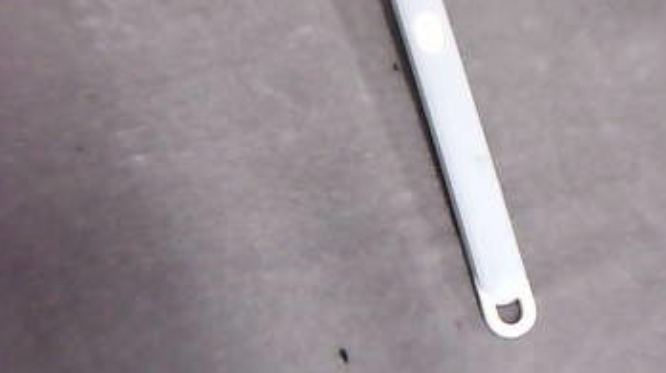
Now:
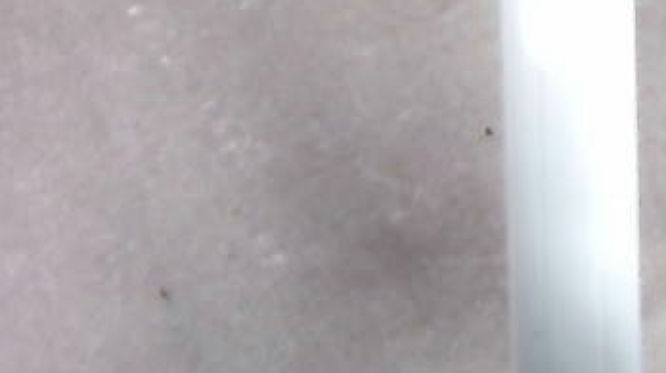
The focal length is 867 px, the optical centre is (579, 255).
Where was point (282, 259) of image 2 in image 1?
[143, 161]
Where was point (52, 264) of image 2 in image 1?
out of view
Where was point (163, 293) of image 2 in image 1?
out of view
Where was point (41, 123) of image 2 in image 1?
out of view
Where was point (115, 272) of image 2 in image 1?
out of view
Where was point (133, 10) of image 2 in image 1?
out of view
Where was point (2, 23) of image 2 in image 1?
out of view
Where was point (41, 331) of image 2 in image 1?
out of view
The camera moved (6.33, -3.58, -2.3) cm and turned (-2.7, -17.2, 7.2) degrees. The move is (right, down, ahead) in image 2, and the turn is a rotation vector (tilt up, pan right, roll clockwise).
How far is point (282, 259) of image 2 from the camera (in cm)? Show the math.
Same point in image 1: (143, 161)
Lens distortion: small
With the camera's turn undone = (143, 161) rotated by (2.7, 17.2, -7.2) degrees = (422, 165)
Parallax in x = 422 - 282 = 140 px
Pixels from centre = 422 - 579 = -157 px
Depth = (focal length * move right - pixels from centre * move ahead) / parallax = (867 * 6.33 - (-157) * (-2.3)) / 140 = (5488.11 - 361.1) / 140 = 5127.01 / 140 = 36.6 cm
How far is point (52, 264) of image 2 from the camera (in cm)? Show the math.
Same point in image 1: out of view, so can't triangulate
Depth: about 34.9 cm
